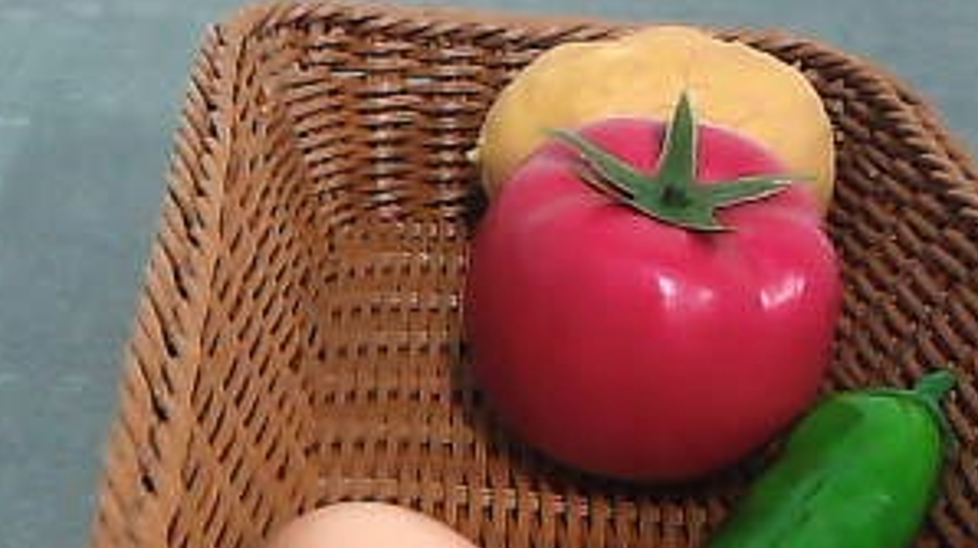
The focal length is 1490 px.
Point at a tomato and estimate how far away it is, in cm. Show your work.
Pixel: (654, 277)
Endpoints: (471, 353), (829, 243)
Size in pixels = √((829 - 471)² + (353 - 243)²) = 375 px
Actual size ≈ 7.9 cm
Depth = focal length · actual size / size in pixels = 1490 · 7.9 / 375 = 31.4 cm
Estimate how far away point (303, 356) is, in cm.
36.4
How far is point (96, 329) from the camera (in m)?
0.40
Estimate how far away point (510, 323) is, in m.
0.32
